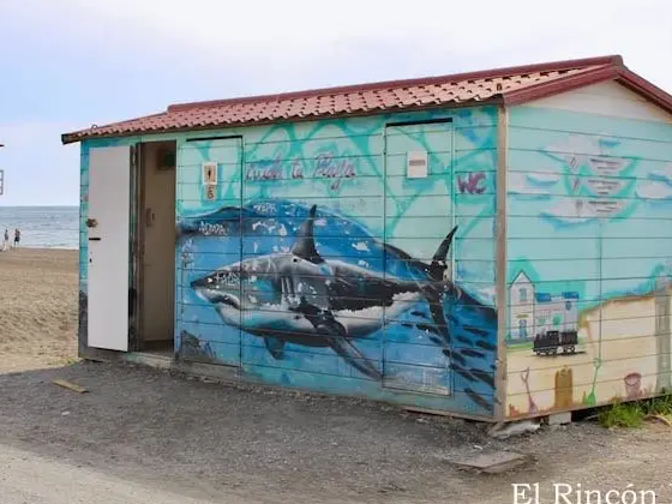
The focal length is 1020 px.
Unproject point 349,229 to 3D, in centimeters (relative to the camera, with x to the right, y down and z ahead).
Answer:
(12, -19, 886)

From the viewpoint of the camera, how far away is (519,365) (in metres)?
7.88

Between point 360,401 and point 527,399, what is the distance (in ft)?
5.04

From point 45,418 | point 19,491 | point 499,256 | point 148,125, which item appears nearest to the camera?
point 19,491

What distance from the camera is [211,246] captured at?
10224mm

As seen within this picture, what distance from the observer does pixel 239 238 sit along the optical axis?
9.93 metres

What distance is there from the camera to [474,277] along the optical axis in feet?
25.9

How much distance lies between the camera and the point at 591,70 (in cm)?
846

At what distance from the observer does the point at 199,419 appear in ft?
29.0

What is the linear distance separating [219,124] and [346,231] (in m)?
1.94

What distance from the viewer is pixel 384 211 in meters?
8.56

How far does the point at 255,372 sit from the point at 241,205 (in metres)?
1.61

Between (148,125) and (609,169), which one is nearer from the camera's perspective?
(609,169)

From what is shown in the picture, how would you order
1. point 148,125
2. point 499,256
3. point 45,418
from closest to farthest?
point 499,256
point 45,418
point 148,125

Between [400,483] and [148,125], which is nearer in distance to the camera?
[400,483]

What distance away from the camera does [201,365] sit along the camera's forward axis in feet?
33.9

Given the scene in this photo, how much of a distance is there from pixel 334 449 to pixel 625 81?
4.04 meters

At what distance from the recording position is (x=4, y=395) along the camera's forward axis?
10191mm

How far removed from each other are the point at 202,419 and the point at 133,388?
61.3 inches

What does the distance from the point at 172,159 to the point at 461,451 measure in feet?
19.8

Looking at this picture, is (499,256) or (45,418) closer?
(499,256)

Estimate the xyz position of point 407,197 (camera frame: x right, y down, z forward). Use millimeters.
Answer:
(589, -451, 8391)

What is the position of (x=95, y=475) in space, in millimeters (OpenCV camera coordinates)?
(-1660, 1544, 7139)
